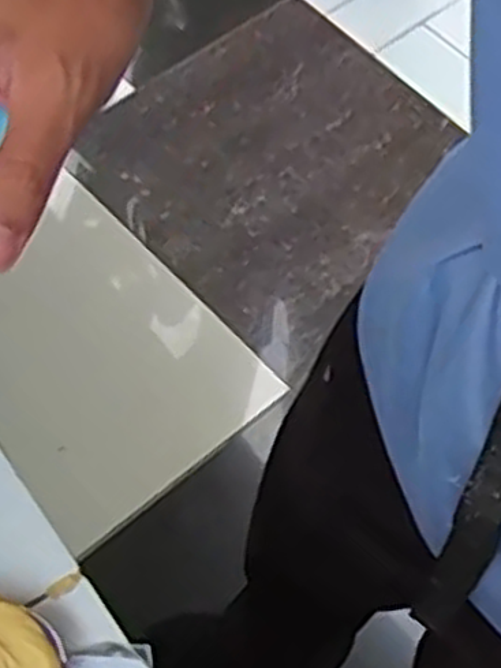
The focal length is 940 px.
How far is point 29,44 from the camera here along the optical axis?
0.918 ft

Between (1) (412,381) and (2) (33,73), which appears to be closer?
(2) (33,73)

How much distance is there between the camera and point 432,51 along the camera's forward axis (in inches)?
73.67

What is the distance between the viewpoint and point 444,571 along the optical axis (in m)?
0.500

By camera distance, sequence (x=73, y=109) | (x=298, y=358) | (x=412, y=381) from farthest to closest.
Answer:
(x=298, y=358) > (x=412, y=381) > (x=73, y=109)

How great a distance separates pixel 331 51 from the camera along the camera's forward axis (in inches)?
72.65

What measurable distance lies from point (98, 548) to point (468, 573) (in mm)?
858

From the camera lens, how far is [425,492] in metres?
0.500

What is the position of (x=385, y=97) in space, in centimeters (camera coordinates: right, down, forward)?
(23.5, -41.1, 178.8)

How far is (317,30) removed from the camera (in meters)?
1.855

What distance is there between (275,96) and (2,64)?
1.510m

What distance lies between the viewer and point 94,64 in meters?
0.284

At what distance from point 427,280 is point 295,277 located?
109.8 cm

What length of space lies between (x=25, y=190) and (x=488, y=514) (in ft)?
0.849

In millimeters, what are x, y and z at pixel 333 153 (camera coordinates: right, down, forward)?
(138, -300, 1690)

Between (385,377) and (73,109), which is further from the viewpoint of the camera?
(385,377)

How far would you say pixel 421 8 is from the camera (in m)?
1.910

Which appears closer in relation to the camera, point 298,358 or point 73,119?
point 73,119

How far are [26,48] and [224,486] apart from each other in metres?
1.125

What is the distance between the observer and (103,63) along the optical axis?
0.942 ft

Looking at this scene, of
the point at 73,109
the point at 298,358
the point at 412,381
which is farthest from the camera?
the point at 298,358

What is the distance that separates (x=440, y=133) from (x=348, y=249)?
1.006 feet

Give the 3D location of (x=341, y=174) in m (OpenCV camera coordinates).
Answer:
(0.150, -0.262, 1.668)
